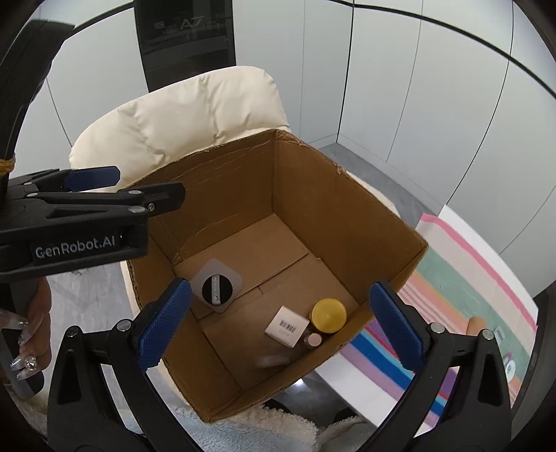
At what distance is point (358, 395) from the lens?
22.6 cm

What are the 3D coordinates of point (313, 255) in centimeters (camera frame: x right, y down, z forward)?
(7.1, 7.3, 42.7)

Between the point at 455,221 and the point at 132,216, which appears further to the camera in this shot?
the point at 455,221

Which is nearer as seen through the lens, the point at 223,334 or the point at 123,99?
the point at 223,334

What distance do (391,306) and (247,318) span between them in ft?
1.023

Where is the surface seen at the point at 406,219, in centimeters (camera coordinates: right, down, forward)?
(69.7, -0.3, 102.1)

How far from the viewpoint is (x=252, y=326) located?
13.14 inches

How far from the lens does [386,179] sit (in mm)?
1223

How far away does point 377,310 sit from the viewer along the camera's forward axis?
9.5cm

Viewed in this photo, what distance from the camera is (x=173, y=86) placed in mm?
362

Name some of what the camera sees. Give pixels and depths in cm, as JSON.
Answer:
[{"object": "striped cloth", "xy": [451, 278], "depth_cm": 33.7}, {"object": "barcode", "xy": [286, 325], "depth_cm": 29.6}, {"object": "yellow-lidded jar", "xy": [328, 314], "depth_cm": 29.5}, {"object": "cream padded chair", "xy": [180, 118], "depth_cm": 38.8}, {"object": "black lid", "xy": [217, 287], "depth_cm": 33.3}, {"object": "small pink-capped bottle", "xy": [313, 339], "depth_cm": 27.4}]

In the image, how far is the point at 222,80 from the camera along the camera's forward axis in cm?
40.5

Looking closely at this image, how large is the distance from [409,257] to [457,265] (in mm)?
287

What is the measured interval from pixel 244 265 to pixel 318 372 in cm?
24.5

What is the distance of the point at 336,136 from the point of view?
144.2cm

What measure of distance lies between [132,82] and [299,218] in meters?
0.752

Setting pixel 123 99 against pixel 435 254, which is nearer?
pixel 435 254

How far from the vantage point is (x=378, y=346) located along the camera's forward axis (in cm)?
27.4
